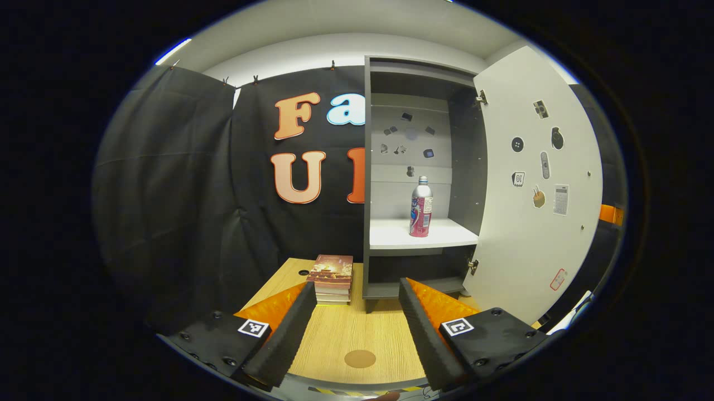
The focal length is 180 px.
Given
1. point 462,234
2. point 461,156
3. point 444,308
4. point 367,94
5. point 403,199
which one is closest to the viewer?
point 444,308

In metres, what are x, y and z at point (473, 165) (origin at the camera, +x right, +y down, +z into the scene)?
(0.405, -0.156, 0.540)

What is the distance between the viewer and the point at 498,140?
0.361m

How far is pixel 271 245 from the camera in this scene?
1.066 m

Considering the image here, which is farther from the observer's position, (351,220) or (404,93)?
(351,220)

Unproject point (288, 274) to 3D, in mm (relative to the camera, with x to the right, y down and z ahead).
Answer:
(-386, 429, 848)

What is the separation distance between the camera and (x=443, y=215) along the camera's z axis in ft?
2.534

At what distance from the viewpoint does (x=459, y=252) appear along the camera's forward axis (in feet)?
2.023

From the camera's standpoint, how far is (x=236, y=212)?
918mm

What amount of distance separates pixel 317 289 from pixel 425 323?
63.0cm

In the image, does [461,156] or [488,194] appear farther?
[461,156]

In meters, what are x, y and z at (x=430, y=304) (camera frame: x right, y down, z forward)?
(0.048, 0.078, 0.098)

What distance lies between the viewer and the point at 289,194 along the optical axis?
983 mm

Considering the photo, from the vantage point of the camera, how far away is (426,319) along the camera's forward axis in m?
0.081

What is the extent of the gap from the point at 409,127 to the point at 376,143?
0.174 m

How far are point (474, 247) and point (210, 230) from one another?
4.079ft

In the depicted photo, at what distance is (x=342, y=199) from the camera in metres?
0.958

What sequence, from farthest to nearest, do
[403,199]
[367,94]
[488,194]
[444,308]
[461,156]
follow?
[403,199] > [461,156] > [488,194] > [367,94] > [444,308]

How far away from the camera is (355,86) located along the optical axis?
0.863 m

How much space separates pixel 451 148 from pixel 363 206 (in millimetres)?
556

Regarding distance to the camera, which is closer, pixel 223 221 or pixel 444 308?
pixel 444 308

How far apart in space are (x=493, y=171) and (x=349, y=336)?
742 millimetres

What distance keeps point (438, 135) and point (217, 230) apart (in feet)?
4.209
